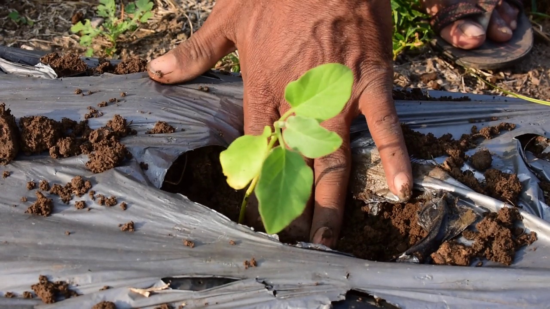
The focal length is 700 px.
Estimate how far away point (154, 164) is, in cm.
49.3
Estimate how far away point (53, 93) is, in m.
0.55
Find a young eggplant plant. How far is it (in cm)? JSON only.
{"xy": [300, 140], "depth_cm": 39.5}
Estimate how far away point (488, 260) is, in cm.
45.0
